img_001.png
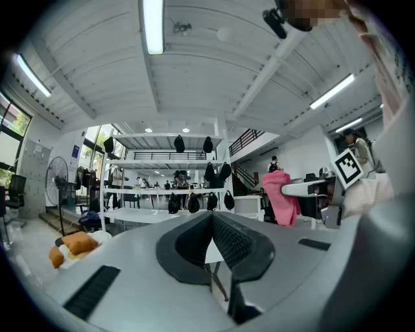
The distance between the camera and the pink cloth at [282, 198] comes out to 0.2 m.
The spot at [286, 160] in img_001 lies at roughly 3.7 m from the camera.
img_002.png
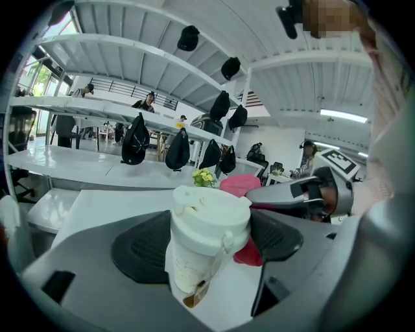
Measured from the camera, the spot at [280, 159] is 3.4 m away.
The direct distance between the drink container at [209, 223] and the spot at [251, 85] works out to 2.8 m.
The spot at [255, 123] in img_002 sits 4.3 m from the camera.
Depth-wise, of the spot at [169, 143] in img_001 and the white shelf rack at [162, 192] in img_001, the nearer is the white shelf rack at [162, 192] in img_001.
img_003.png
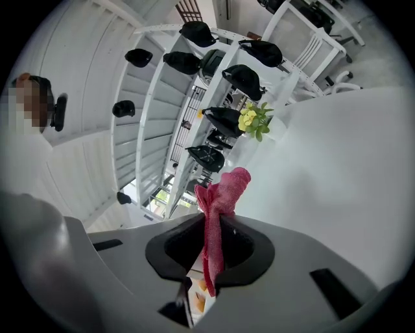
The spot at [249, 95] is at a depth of 0.4 m.
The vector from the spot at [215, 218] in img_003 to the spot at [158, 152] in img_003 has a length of 1.2 m.
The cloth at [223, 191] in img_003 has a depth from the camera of 0.1 m.
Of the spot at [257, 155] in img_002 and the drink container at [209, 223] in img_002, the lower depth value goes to the drink container at [209, 223] in img_002.
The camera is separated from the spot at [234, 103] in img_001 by 2.1 m.
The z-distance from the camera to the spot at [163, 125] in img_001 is 4.0 m.
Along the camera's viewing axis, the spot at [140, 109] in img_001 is 1.9 m out.
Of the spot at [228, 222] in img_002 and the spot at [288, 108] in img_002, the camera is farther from the spot at [288, 108] in img_002.
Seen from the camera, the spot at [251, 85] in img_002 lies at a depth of 1.8 m.
